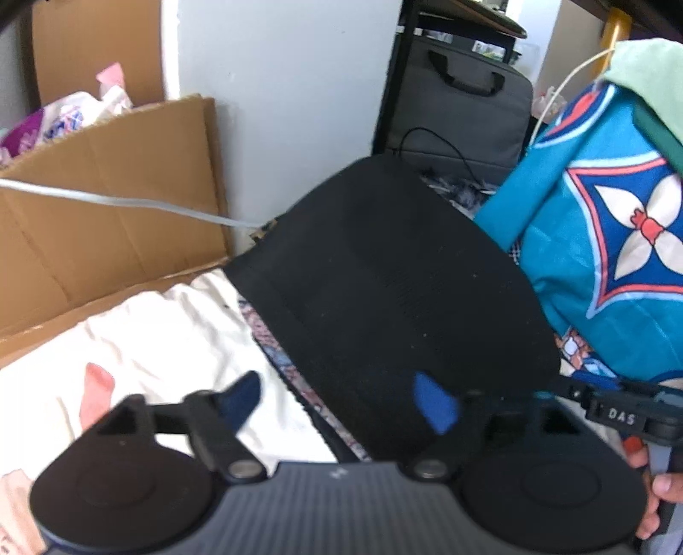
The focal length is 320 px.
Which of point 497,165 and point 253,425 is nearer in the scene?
point 253,425

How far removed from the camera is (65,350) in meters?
0.246

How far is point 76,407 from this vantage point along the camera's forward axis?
0.218m

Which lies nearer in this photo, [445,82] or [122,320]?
[122,320]

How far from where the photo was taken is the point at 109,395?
0.233 meters

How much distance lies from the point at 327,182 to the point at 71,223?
282 mm

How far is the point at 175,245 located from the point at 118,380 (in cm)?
16.2

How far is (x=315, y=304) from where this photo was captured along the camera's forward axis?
236 mm

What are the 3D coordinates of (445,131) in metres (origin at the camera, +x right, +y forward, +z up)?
(0.206, 0.528, 0.339)

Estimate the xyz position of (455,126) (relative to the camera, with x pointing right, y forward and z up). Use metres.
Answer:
(0.227, 0.522, 0.351)

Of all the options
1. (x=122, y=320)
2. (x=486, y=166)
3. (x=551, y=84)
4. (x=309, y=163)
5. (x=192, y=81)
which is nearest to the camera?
(x=192, y=81)

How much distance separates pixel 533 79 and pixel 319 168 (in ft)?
5.427

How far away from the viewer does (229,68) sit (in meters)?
0.214

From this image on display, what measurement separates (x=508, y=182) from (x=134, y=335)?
437mm

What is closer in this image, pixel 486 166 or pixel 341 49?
pixel 341 49

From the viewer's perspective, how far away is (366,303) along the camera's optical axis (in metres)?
0.237

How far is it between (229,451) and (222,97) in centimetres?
29.1

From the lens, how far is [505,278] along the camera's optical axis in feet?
0.917

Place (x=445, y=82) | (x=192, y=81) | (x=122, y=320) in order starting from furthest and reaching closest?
(x=445, y=82), (x=122, y=320), (x=192, y=81)

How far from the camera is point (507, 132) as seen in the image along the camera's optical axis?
1.778ft

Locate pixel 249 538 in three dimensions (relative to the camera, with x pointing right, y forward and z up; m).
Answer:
(-0.015, 0.043, -0.040)

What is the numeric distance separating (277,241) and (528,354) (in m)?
0.244

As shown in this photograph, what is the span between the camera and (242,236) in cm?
35.4
